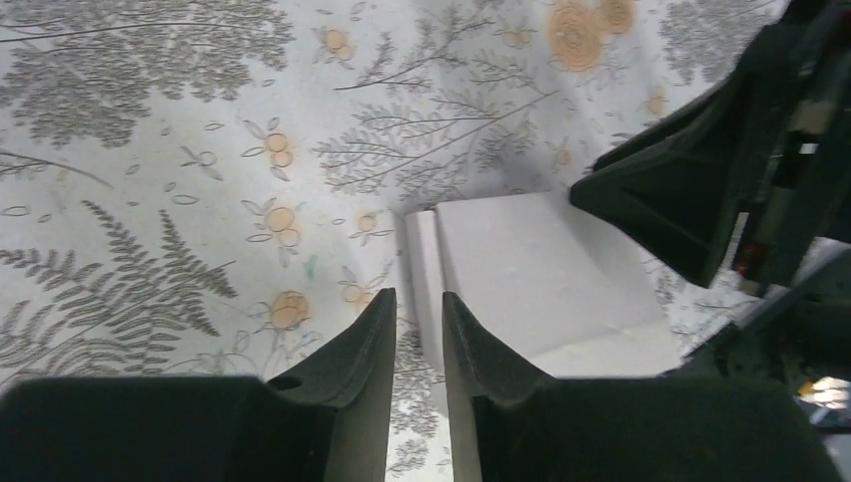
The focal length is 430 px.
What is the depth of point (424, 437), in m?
0.24
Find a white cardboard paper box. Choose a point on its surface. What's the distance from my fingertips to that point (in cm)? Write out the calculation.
Where the fingertips would meet: pixel (421, 299), depth ~ 14.9 cm
White cardboard paper box: pixel (542, 268), depth ~ 21.9 cm
Forward = object depth - fingertip depth = 21.9 - 14.9 = 7.0 cm
Right of the fingertips ~ 6.0 cm
Down from the fingertips ~ -0.7 cm
Straight-line distance = sqrt(forward**2 + right**2 + down**2) = sqrt(7.0**2 + 6.0**2 + (-0.7)**2) = 9.2 cm
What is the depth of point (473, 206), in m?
0.22
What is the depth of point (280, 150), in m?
0.21
